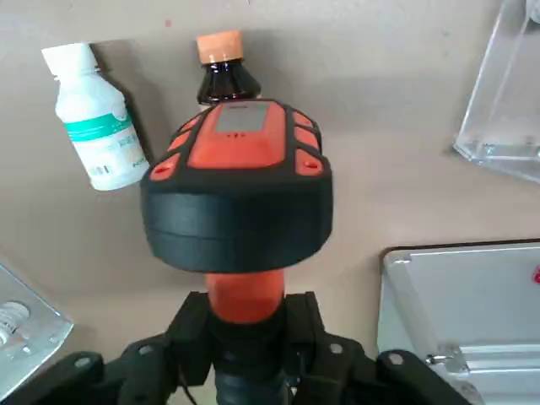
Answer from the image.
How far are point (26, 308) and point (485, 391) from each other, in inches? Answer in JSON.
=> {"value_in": 18.0}
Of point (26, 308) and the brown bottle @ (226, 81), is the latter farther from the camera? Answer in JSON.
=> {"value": false}
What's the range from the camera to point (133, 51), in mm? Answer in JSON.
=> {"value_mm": 234}
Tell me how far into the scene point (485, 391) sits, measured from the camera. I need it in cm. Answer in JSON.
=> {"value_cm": 19.4}
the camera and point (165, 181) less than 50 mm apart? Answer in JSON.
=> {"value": false}
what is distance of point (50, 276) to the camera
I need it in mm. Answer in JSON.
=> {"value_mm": 355}
